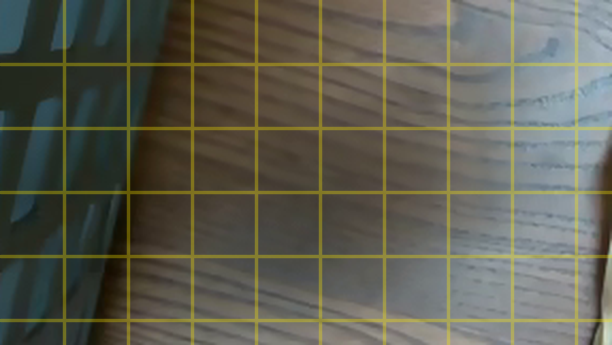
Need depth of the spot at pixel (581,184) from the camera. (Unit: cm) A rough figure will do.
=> 25
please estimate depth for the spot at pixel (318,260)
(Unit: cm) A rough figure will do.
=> 27
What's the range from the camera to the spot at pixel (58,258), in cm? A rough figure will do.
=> 22
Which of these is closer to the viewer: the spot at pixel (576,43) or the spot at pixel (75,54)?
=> spot at pixel (75,54)
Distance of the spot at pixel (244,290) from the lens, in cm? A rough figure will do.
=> 28
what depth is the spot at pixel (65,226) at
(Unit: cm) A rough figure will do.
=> 22
